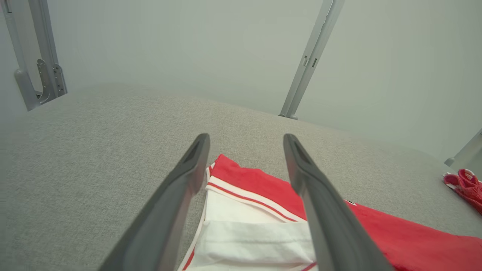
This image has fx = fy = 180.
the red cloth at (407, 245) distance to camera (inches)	9.2
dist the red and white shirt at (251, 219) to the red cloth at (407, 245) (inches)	8.6
